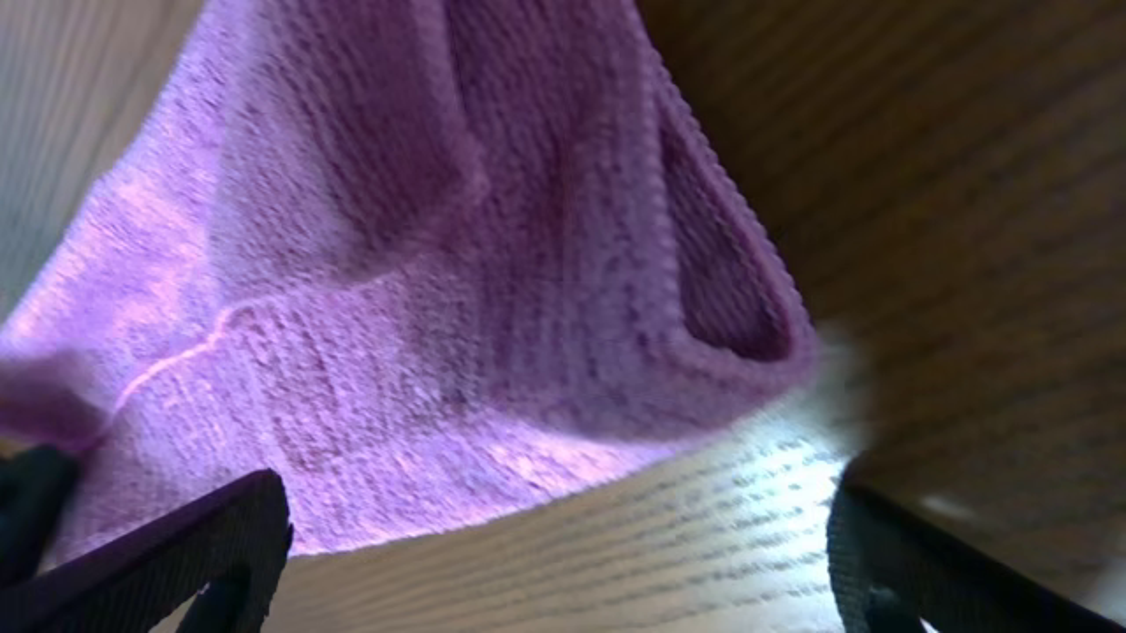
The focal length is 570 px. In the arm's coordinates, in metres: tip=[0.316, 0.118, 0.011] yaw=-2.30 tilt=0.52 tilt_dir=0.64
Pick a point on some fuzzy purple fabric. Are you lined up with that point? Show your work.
Fuzzy purple fabric: at (412, 289)
Where the gripper would land: (617, 452)
Offset right in the image: about -0.042 m
Offset up in the image: about 0.031 m
Image right, in the arm's axes = (cos(yaw), sin(yaw)) = (cos(-2.30), sin(-2.30)) = (-0.666, -0.746)
Image up, in the arm's axes = (-sin(yaw), cos(yaw)) = (0.746, -0.666)
Move = offset right * image right + offset up * image up = -0.042 * (-0.666, -0.746) + 0.031 * (0.746, -0.666) = (0.051, 0.011) m
Target = tip + move = (0.316, 0.118) + (0.051, 0.011) = (0.367, 0.129) m
Distance to move = sqrt(0.051^2 + 0.011^2) = 0.052 m
Lined up (within 0.02 m)? 0.052 >= 0.02, so no
